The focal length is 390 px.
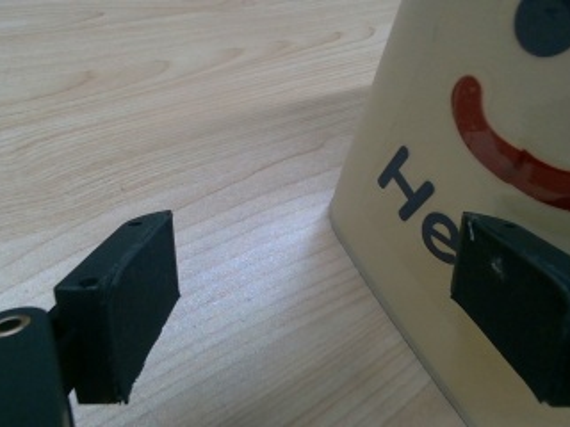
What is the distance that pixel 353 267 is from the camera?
0.538 feet

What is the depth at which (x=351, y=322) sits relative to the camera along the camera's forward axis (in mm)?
149

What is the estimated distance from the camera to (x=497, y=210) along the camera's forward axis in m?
0.09

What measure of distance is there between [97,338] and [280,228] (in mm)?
109

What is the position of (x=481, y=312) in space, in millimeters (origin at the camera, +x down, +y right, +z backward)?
(21, 42, -84)

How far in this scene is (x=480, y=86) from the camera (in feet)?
0.29

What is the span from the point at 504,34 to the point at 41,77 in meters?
0.21

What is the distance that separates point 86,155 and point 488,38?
16.0 centimetres

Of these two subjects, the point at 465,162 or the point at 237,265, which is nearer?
the point at 465,162

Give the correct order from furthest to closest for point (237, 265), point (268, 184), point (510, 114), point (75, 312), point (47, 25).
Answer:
point (47, 25) → point (268, 184) → point (237, 265) → point (510, 114) → point (75, 312)

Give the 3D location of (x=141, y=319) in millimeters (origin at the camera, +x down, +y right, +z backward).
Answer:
(22, -29, -78)

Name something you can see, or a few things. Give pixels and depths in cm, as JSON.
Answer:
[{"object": "wall", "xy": [513, 116], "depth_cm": 8.5}]

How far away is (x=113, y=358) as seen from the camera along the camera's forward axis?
67mm

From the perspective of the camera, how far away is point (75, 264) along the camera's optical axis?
0.462 ft

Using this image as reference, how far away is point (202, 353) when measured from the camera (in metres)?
0.13

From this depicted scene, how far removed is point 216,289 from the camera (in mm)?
146

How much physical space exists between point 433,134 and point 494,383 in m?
0.07

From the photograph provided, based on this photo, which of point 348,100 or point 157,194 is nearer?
point 157,194
